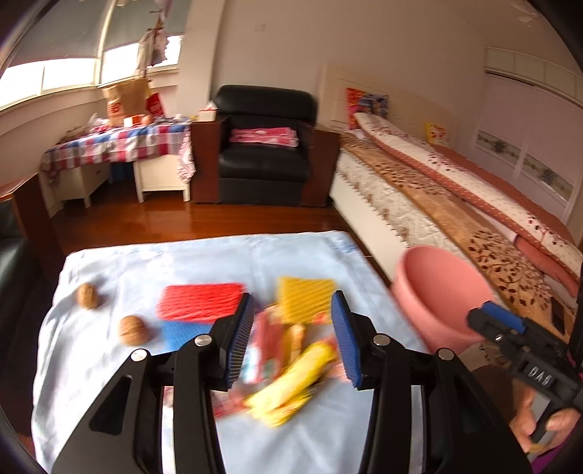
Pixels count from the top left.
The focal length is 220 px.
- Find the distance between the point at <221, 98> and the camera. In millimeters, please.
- 1414 millimeters
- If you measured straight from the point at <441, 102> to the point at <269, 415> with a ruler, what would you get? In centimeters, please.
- 290.4 centimeters
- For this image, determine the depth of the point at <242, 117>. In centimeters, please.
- 149.7 centimeters
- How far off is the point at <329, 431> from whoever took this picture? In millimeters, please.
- 155 millimeters
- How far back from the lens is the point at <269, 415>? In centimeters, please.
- 14.5 centimeters
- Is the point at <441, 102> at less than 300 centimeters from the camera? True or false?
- True
